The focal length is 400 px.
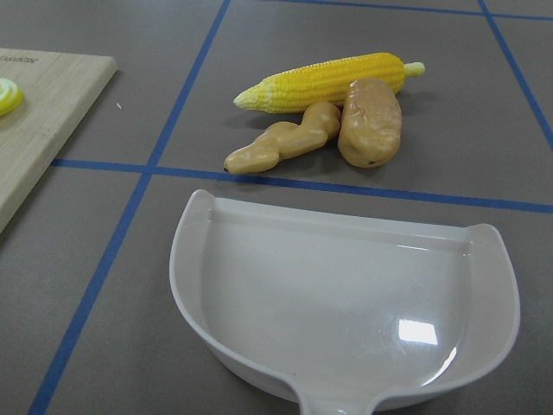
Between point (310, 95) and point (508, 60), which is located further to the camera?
point (508, 60)

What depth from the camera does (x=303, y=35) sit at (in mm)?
547

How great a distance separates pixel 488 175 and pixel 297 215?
18.9cm

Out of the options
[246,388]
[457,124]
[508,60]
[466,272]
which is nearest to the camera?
[246,388]

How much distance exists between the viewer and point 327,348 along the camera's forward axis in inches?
10.49

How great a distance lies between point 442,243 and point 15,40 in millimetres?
578

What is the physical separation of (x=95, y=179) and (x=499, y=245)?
1.115 feet

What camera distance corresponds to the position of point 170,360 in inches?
10.26

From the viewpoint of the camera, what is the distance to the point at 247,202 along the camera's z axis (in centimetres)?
34.6

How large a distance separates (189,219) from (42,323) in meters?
0.12

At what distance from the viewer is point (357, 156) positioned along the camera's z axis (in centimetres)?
36.1

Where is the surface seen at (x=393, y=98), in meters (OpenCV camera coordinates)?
(0.107, -0.101, 0.368)

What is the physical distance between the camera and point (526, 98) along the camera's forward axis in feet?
1.51

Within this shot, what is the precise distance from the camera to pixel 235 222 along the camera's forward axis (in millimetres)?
333

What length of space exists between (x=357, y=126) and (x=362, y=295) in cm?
14.7

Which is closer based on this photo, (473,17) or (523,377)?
(523,377)

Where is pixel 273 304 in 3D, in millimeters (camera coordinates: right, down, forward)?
(-2, 68, 287)

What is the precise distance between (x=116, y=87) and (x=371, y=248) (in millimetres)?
341

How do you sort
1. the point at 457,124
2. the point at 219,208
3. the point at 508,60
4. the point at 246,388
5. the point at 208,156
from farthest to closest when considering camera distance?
the point at 508,60, the point at 457,124, the point at 208,156, the point at 219,208, the point at 246,388

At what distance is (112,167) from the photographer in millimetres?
376

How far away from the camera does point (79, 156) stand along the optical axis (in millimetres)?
386

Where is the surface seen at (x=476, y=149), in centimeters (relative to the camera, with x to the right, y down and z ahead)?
(19.9, -6.1, 40.1)

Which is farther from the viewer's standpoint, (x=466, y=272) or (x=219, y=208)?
(x=219, y=208)
